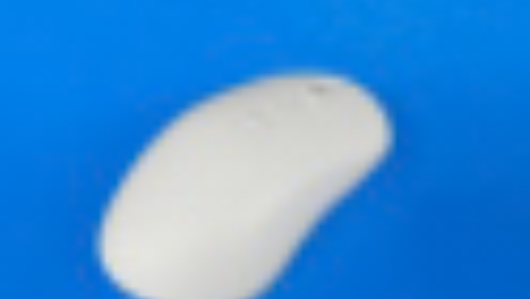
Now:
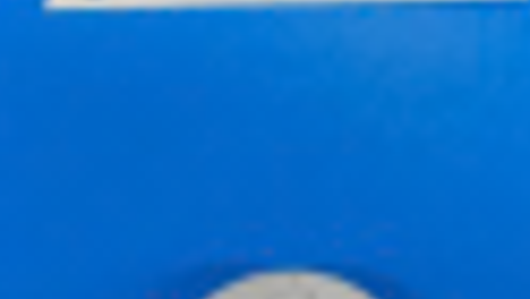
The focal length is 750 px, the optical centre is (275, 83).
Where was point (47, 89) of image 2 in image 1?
out of view
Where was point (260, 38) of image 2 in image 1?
out of view
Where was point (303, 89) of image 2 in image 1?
out of view
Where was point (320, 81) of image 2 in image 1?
out of view
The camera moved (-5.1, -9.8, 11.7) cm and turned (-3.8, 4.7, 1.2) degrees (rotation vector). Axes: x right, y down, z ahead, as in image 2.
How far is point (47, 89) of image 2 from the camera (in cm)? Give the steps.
Same point in image 1: out of view, so can't triangulate
Depth by eye ≈ 28.0 cm
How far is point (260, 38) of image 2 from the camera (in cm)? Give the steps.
Same point in image 1: out of view, so can't triangulate
Depth by eye ≈ 29.8 cm
